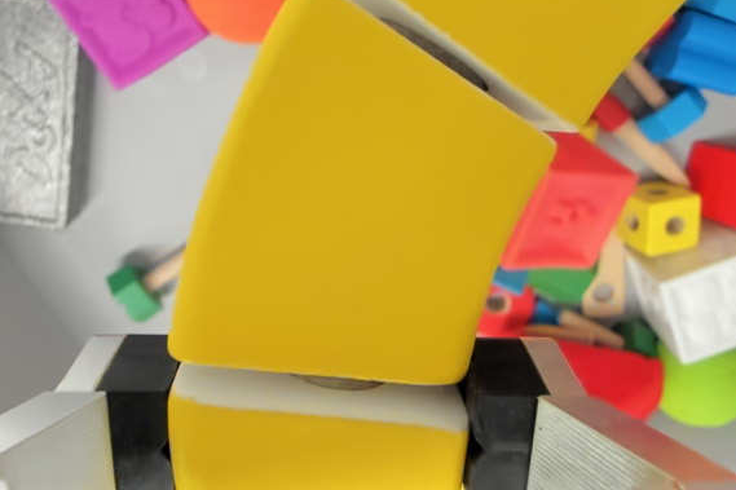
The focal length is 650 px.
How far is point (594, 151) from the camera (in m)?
0.33
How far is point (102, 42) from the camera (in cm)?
31.7
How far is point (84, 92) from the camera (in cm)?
36.1
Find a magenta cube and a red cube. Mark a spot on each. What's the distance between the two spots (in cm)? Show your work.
Magenta cube: pixel (122, 4), depth: about 31.2 cm
Red cube: pixel (576, 206), depth: about 30.7 cm
Gap across the image: about 23.4 cm
Depth gap = 31.2 - 30.7 = 0.5 cm
Total distance = sqrt(gap across the image^2 + depth gap^2) = sqrt(23.4^2 + 0.5^2) = 23.4 cm
